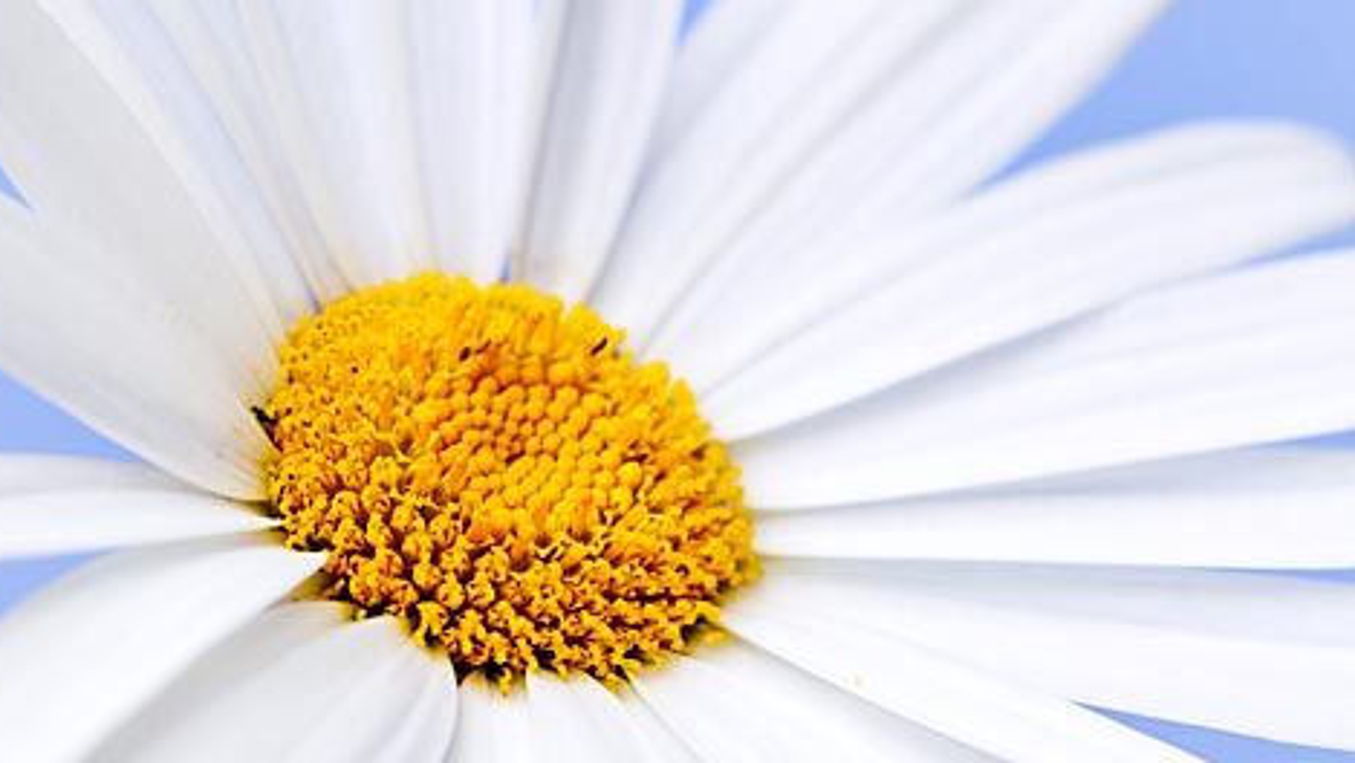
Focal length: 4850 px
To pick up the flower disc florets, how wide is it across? 0.6 inches
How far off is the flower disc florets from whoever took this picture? 5.7 inches
